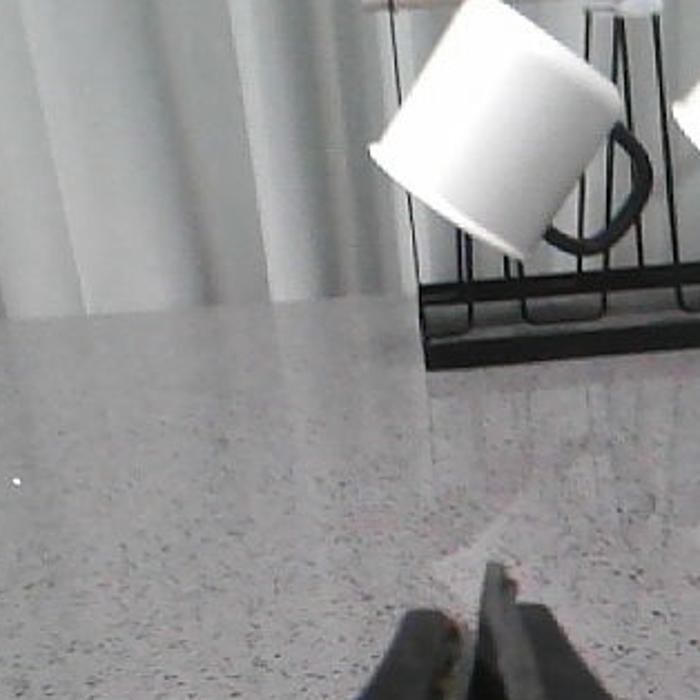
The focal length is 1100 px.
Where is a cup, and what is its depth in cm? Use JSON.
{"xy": [504, 117], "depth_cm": 47.5}
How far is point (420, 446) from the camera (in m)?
0.457
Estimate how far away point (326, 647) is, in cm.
31.3
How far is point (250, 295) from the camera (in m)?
0.732
